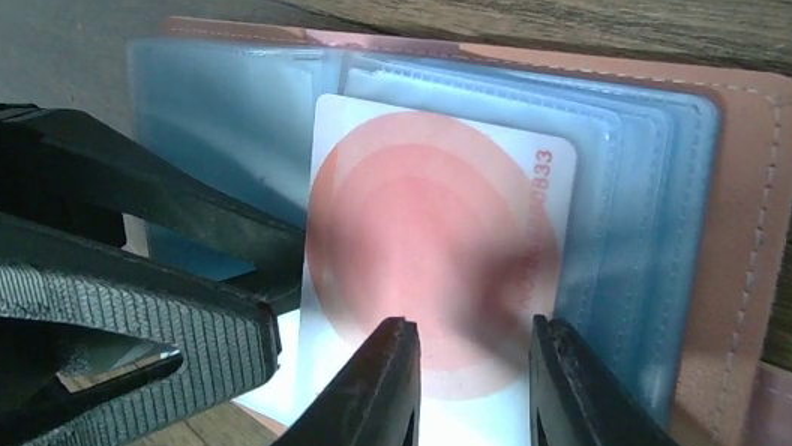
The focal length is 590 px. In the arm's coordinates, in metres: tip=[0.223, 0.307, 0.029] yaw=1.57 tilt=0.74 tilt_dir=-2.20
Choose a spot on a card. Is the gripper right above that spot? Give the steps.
Card: at (441, 210)
Spot straight below the gripper: (498, 342)
Gap right in the image ≈ -0.012 m
Gap up in the image ≈ 0.022 m
Image right, in the arm's axes = (cos(yaw), sin(yaw)) = (cos(1.57), sin(1.57)) = (0.001, 1.000)
Image up, in the arm's axes = (-sin(yaw), cos(yaw)) = (-1.000, 0.001)
Move = gap right * image right + gap up * image up = -0.012 * (0.001, 1.000) + 0.022 * (-1.000, 0.001) = (-0.022, -0.012) m
New position = tip + move = (0.223, 0.307) + (-0.022, -0.012) = (0.201, 0.295) m
Distance to move = sqrt((-0.022)^2 + (-0.012)^2) = 0.025 m
Lined up (within 0.02 m)? 0.025 >= 0.02, so no
